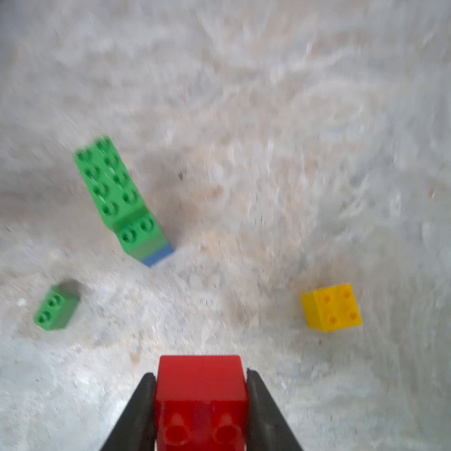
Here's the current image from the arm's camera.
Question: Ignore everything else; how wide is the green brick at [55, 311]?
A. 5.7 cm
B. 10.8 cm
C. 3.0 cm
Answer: C

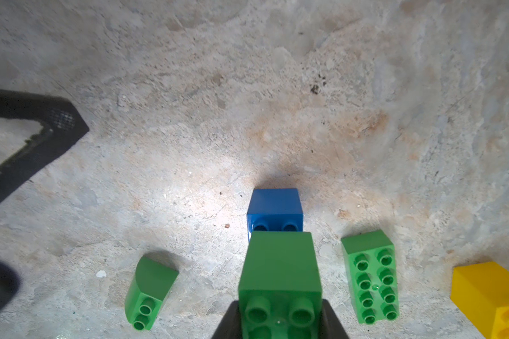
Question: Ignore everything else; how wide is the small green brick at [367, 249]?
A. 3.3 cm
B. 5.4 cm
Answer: A

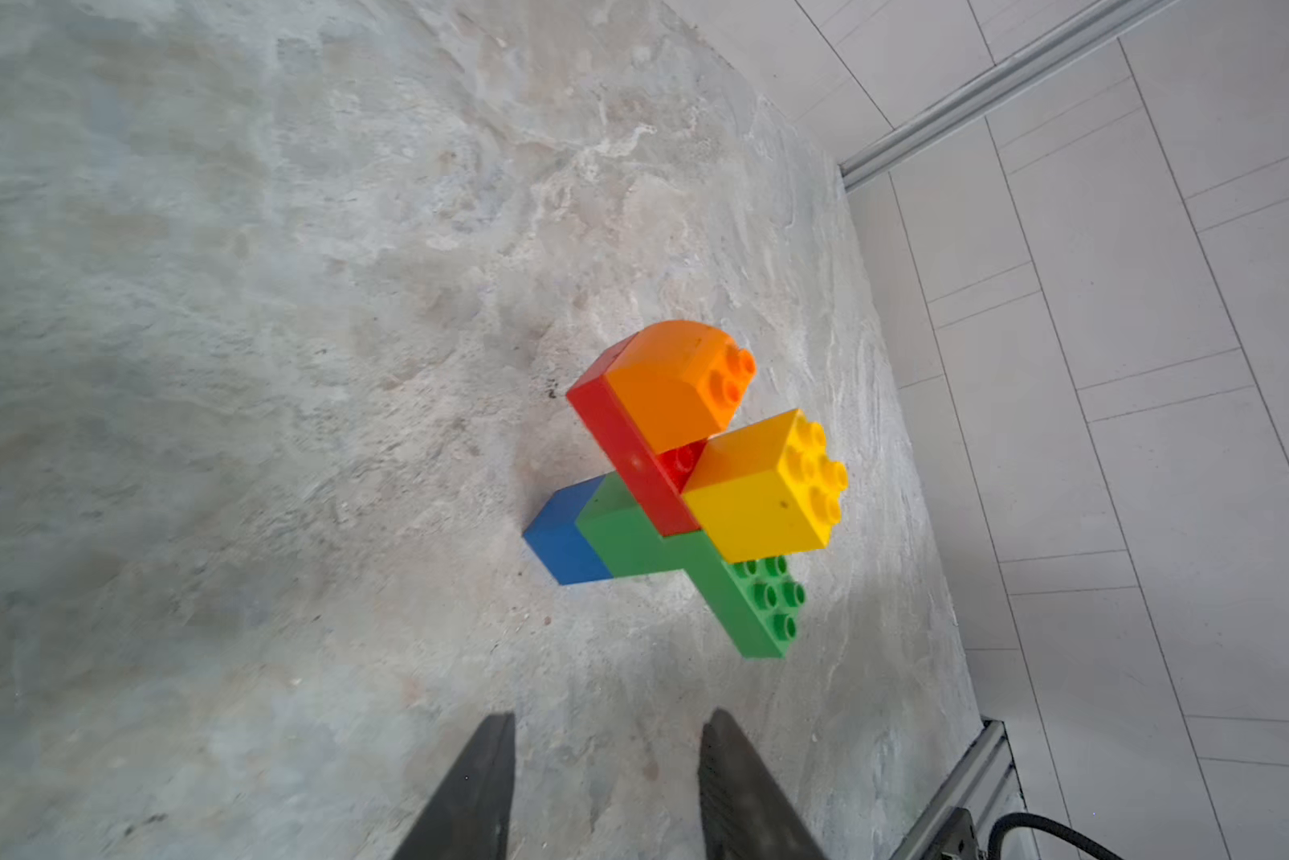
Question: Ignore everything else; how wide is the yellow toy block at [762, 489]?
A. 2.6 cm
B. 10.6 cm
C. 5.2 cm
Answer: C

